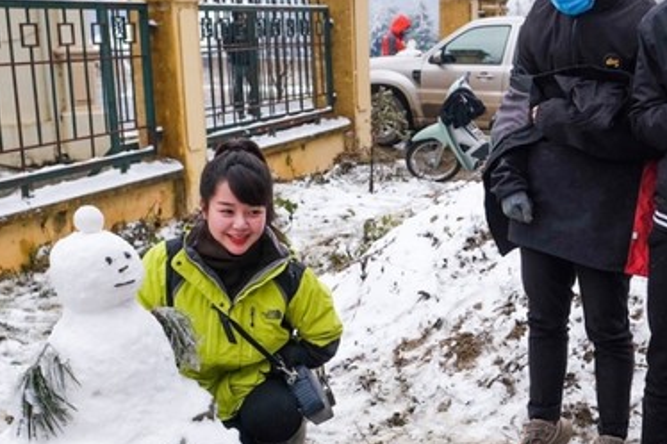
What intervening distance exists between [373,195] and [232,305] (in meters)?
6.69

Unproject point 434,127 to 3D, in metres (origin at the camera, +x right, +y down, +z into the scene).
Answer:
(1.03, -0.96, 10.40)

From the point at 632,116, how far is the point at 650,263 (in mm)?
447

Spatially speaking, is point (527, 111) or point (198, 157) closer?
point (527, 111)

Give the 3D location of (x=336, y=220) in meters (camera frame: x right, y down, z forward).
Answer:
(0.03, -0.01, 8.68)

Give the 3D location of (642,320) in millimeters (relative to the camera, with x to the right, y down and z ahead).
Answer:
(1386, 437, 4457)

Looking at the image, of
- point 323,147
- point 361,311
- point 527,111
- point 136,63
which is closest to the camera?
point 527,111

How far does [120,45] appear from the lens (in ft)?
26.4

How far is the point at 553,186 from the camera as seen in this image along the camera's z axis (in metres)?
3.39

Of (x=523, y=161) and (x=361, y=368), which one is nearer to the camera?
(x=523, y=161)

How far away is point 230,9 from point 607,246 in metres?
6.71

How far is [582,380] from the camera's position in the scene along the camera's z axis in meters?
4.24

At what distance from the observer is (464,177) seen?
10615 millimetres

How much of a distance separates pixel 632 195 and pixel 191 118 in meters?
5.75

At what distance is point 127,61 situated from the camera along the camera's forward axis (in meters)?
8.32

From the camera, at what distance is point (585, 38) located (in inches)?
128

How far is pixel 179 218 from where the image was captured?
857 cm

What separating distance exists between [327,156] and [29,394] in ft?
28.0

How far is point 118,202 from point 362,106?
458 centimetres

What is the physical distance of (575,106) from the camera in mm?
3232

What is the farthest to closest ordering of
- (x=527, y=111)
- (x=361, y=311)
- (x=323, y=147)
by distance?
1. (x=323, y=147)
2. (x=361, y=311)
3. (x=527, y=111)

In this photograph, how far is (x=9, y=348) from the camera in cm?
562

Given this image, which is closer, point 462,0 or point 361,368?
point 361,368
